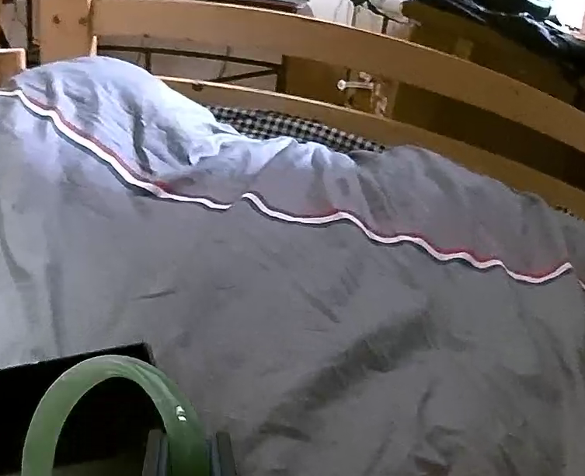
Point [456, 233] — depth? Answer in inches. Around 20.3 inches.
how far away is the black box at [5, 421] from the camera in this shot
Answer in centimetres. Depth: 21.3 centimetres.
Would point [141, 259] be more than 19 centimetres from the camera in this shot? Yes.
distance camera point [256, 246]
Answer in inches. Its depth is about 17.1 inches.
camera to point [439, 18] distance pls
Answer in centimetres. About 76.6 centimetres from the camera.
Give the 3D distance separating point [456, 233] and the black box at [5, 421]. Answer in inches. I'd say 18.4 inches.
